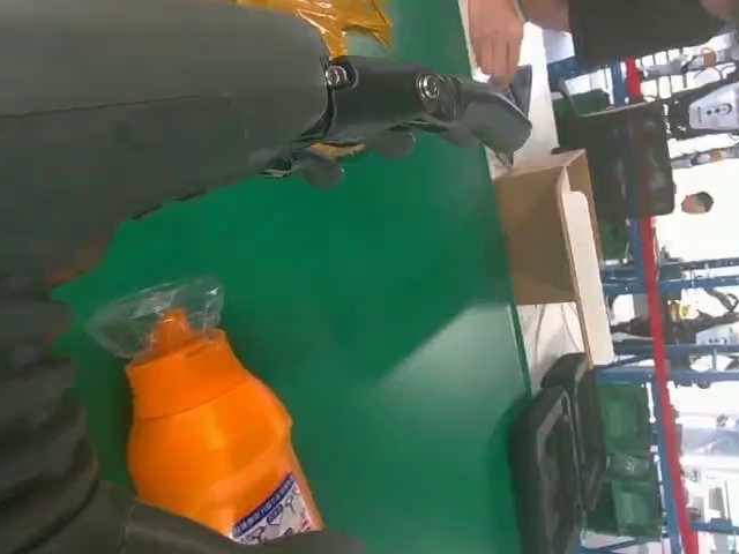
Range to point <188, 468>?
about 23.5 centimeters
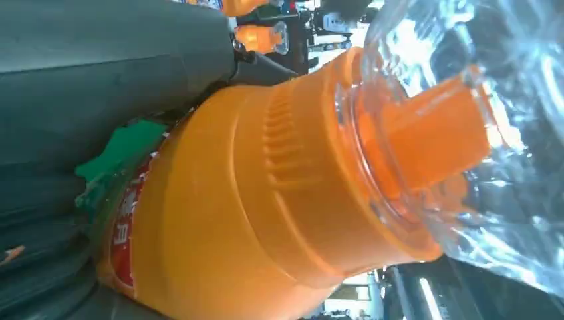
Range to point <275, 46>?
about 62.4 centimeters
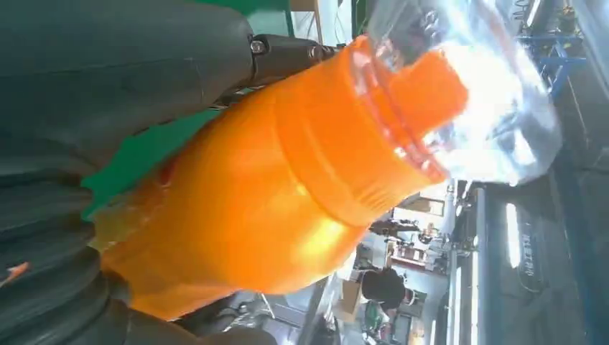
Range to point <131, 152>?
about 37.1 centimeters
